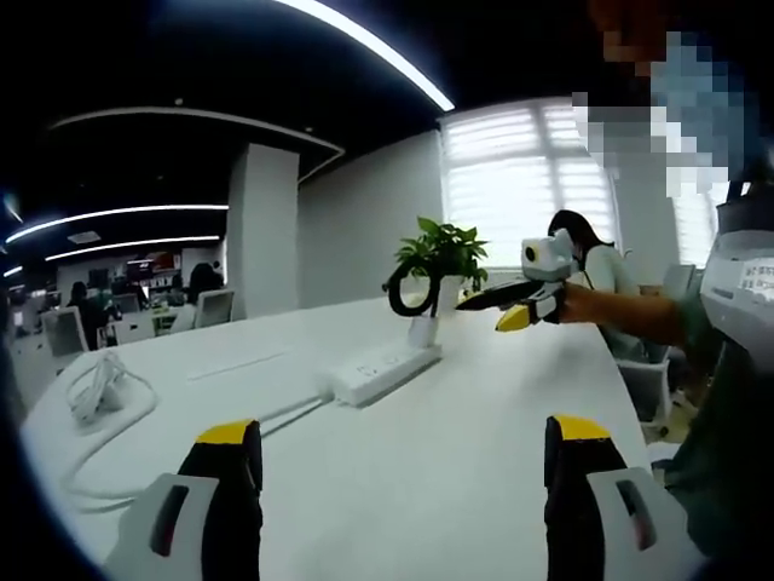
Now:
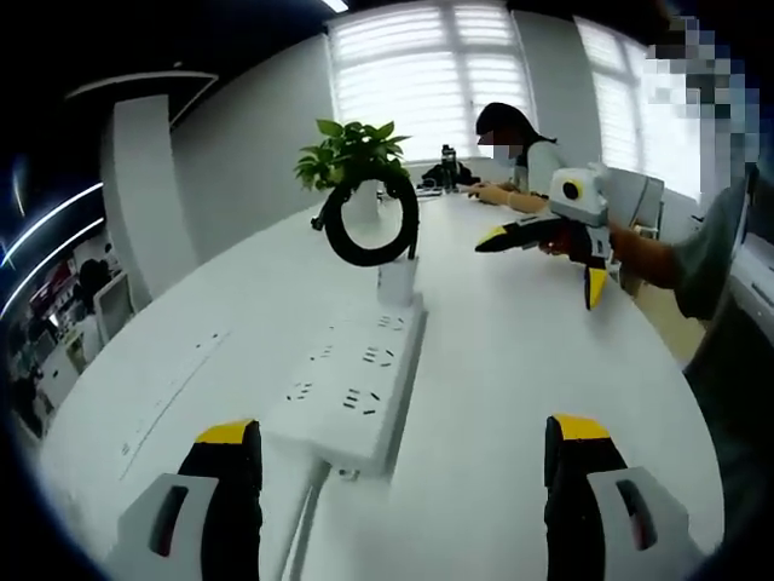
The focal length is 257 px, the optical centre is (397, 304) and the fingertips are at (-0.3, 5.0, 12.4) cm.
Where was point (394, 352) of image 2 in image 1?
[387, 366]
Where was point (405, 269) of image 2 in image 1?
[427, 323]
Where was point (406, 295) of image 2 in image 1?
[425, 341]
